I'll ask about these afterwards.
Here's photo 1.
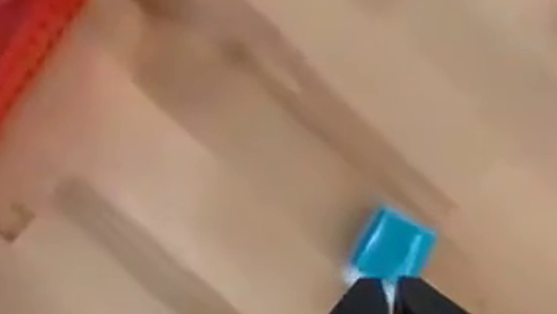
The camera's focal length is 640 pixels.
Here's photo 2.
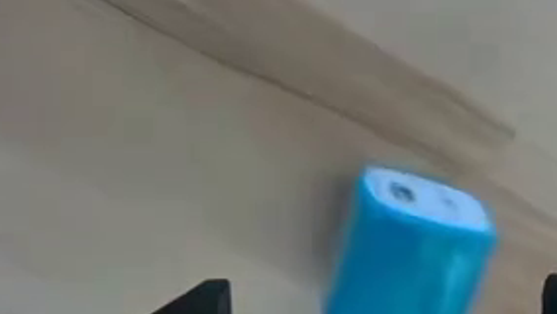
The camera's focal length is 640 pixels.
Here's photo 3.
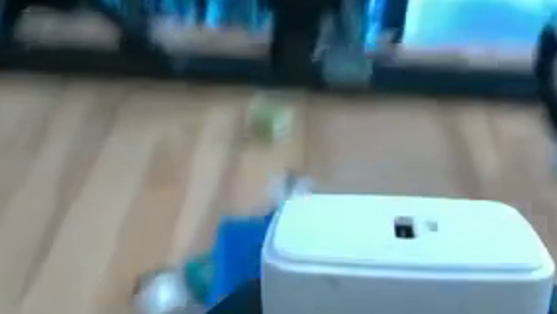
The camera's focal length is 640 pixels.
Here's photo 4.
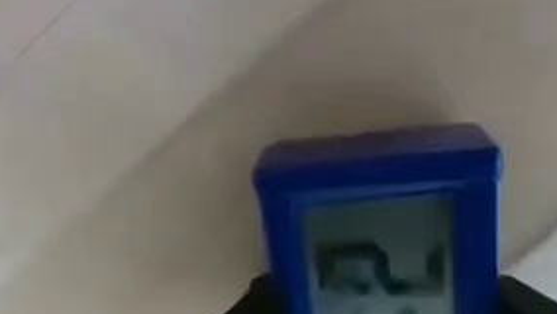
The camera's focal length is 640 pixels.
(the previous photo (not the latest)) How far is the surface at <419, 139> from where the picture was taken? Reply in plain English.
Looks like 0.630m.
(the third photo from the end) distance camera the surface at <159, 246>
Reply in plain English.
I'd estimate 0.161m.
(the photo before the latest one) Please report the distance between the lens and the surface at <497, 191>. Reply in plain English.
0.558m or so.
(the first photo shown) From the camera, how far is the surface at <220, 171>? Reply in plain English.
Roughly 0.292m from the viewpoint.
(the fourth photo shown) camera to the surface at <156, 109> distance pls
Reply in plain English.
0.107m from the camera.
